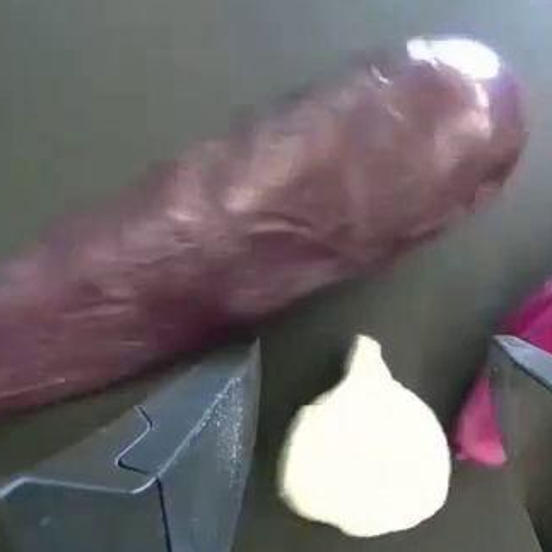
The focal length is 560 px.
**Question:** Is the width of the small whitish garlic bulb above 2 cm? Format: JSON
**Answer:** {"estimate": true}

